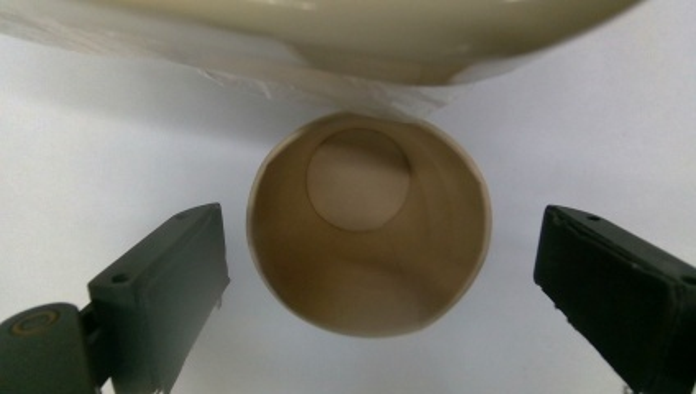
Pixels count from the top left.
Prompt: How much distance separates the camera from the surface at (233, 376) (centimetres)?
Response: 21.5cm

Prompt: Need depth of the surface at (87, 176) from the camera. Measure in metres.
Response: 0.184m

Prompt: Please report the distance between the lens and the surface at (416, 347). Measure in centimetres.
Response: 21.1cm

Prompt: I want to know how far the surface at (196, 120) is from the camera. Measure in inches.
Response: 7.0in

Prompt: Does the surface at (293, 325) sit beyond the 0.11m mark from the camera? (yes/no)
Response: yes

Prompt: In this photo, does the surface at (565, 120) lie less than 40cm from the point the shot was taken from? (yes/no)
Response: yes

